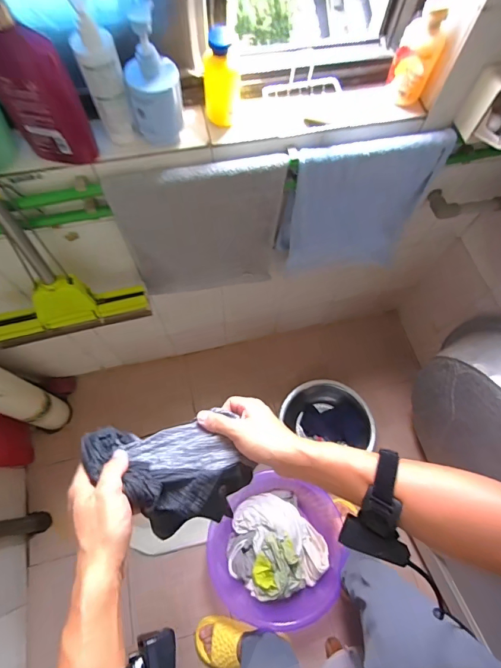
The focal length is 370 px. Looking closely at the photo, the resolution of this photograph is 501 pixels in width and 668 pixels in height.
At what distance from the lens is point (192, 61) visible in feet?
1.893

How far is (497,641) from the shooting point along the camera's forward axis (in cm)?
98.5

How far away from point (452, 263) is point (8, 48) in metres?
1.176

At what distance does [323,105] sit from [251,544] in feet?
3.873

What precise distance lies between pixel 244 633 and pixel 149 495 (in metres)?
0.973

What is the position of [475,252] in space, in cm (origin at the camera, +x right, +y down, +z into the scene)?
(64.3, -23.4, 106.1)

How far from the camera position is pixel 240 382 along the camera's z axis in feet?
5.004

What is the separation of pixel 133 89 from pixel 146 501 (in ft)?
1.782

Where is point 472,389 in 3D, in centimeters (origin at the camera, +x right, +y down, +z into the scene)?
(56.2, 14.1, 93.9)

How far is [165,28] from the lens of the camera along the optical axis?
0.554 metres

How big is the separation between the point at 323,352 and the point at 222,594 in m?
0.917

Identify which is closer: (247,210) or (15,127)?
(15,127)

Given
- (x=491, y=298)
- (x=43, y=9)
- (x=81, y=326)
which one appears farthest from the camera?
(x=491, y=298)

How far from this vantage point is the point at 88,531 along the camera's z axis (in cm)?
34.4

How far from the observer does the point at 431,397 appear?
44.49 inches

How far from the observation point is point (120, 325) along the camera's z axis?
3.920 feet

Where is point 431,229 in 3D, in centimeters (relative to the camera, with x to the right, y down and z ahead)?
(57.2, -33.1, 117.0)

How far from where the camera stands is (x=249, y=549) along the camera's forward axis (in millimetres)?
1158

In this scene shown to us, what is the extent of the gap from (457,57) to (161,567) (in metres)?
1.530

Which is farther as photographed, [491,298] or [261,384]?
[261,384]

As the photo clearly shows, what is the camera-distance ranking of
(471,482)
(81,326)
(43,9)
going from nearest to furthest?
1. (471,482)
2. (43,9)
3. (81,326)

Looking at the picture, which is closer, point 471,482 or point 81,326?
point 471,482

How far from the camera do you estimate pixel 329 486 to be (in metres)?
0.397
